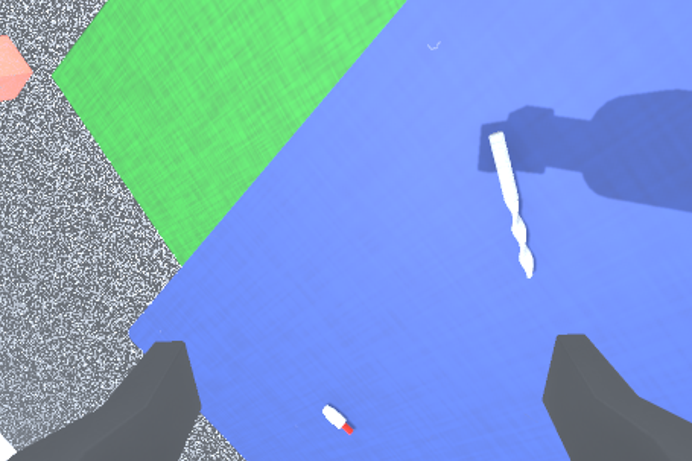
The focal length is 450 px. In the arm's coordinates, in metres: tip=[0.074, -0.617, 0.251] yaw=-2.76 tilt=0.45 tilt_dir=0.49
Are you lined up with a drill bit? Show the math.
Drill bit: pixel (511, 198)
Going straight down, the gripper lands at: (500, 182)
Offset right in the picture ~ 0.007 m
Offset up in the picture ~ -0.007 m
Picture right, in the arm's axes = (cos(yaw), sin(yaw)) = (cos(-2.76), sin(-2.76)) = (-0.928, -0.372)
Picture up, in the arm's axes = (-sin(yaw), cos(yaw)) = (0.372, -0.928)
Move = offset right * picture right + offset up * picture up = 0.007 * (-0.928, -0.372) + (-0.007) * (0.372, -0.928) = (-0.009, 0.004) m
New position = tip + move = (0.074, -0.617) + (-0.009, 0.004) = (0.065, -0.613) m
Length of the move = sqrt((-0.009)**2 + 0.004**2) = 0.010 m
Lined up (within 0.02 m)? 0.010 < 0.02, so yes
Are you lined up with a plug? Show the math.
Plug: pixel (336, 419)
Going straight down, the gripper lands at: (500, 182)
Offset right in the picture ~ -0.107 m
Offset up in the picture ~ -0.221 m
Picture right, in the arm's axes = (cos(yaw), sin(yaw)) = (cos(-2.76), sin(-2.76)) = (-0.928, -0.372)
Picture up, in the arm's axes = (-sin(yaw), cos(yaw)) = (0.372, -0.928)
Move = offset right * picture right + offset up * picture up = -0.107 * (-0.928, -0.372) + (-0.221) * (0.372, -0.928) = (0.017, 0.245) m
New position = tip + move = (0.074, -0.617) + (0.017, 0.245) = (0.091, -0.372) m
Length of the move = sqrt(0.017**2 + 0.245**2) = 0.246 m
Lined up (within 0.02 m)? 0.246 >= 0.02, so no
